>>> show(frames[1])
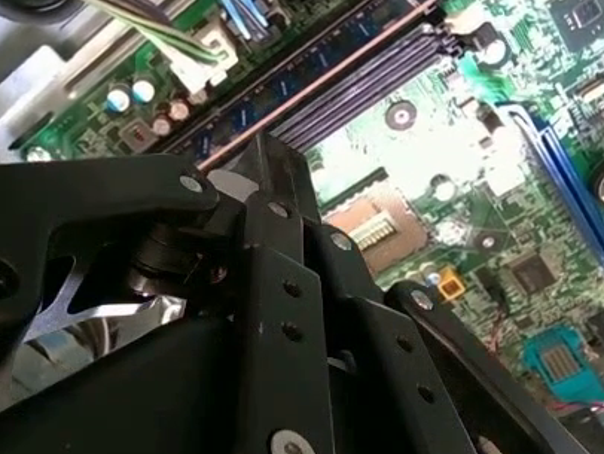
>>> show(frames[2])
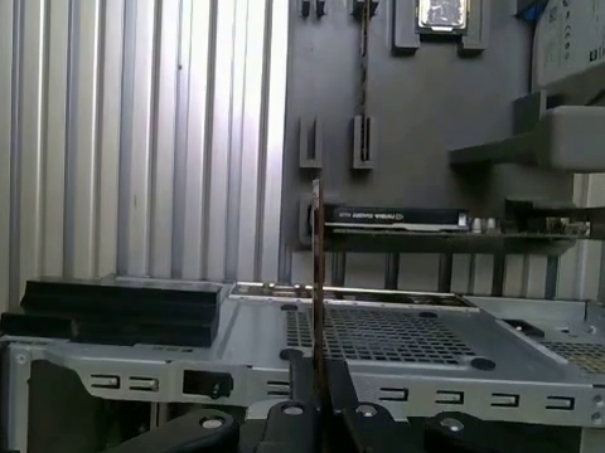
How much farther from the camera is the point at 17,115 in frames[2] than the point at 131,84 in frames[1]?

143 mm

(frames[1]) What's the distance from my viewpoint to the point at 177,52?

approx. 162 mm

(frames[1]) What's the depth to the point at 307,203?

approx. 136 mm

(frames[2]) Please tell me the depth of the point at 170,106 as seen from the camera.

approx. 348 mm

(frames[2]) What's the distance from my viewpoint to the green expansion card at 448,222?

approx. 286 mm

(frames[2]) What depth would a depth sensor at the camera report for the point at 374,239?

approx. 360 mm

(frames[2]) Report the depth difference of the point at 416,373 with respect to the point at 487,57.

approx. -152 mm

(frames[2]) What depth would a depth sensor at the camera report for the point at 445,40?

approx. 349 mm

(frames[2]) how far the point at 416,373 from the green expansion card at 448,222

approx. 112 mm

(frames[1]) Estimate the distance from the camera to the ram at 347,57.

approx. 170 mm

